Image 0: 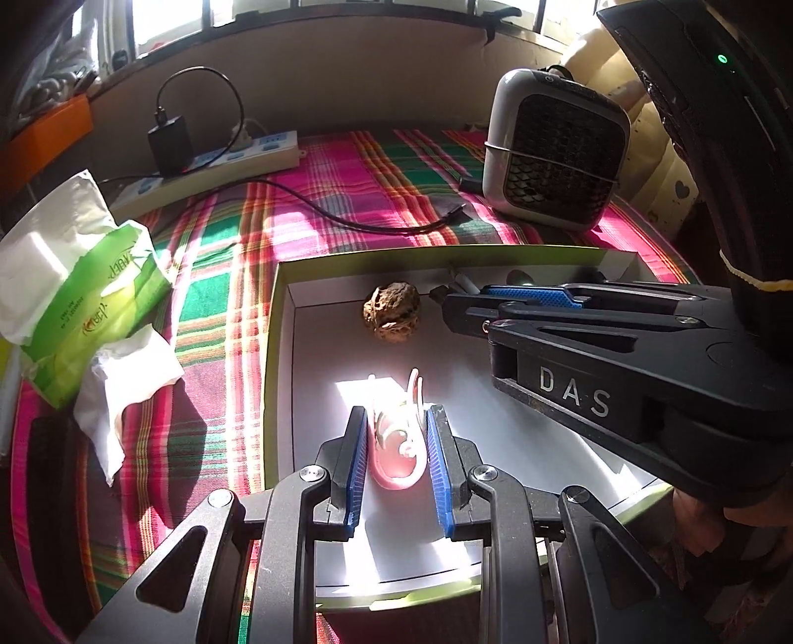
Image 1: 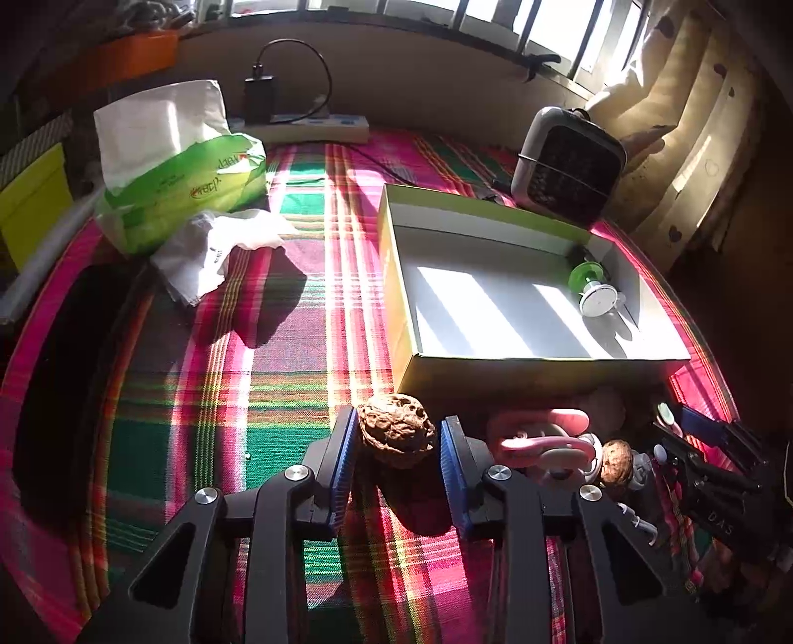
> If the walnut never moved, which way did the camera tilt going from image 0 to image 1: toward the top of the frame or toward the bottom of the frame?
Toward the top of the frame.
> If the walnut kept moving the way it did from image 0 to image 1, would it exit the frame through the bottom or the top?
The bottom.
